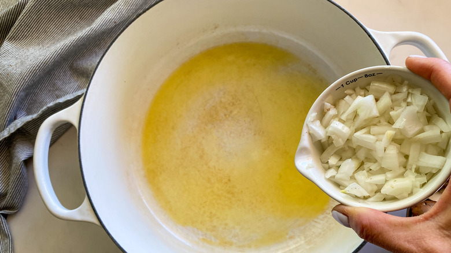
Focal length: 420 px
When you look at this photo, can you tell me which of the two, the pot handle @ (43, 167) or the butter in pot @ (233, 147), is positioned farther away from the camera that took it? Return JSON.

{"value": "butter in pot"}

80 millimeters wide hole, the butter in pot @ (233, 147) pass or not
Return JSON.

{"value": false}

